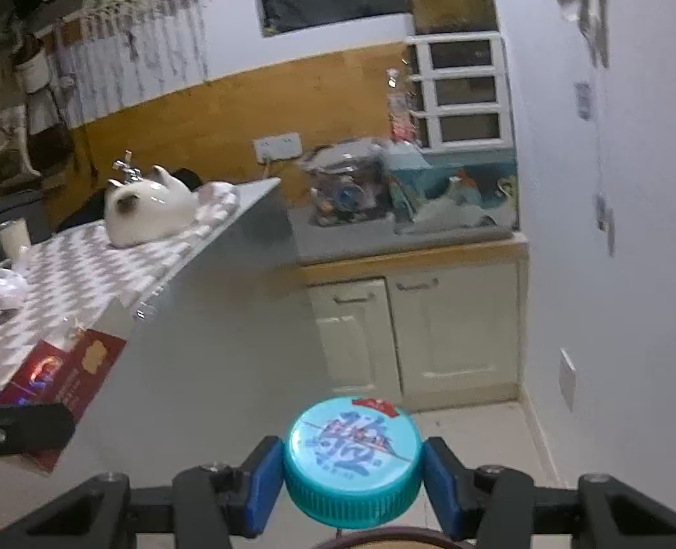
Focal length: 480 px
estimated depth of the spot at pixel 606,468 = 66 cm
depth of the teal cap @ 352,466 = 12 cm
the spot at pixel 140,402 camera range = 45 cm
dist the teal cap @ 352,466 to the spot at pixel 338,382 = 124 cm
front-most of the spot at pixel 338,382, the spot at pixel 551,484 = The spot at pixel 551,484
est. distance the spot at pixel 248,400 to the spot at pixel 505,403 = 90 cm
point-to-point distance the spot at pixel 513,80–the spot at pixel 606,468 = 85 cm
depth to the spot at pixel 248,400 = 71 cm
